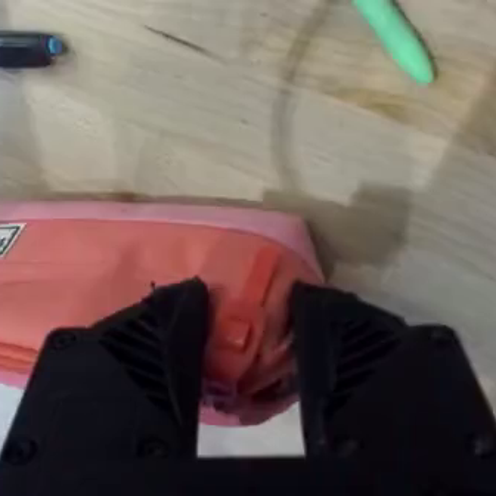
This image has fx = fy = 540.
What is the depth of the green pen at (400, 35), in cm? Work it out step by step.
Real size ≈ 1.2 cm
Endpoints: (384, 47), (414, 26)
Size in the image = √((414 - 384)² + (47 - 26)²) = 37 px
Distance from the camera = focal length × real size / size in the image = 540 × 1.2 / 37 = 17.5 cm
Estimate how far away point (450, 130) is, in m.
0.204
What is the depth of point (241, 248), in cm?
21.9
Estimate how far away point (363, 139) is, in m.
0.218
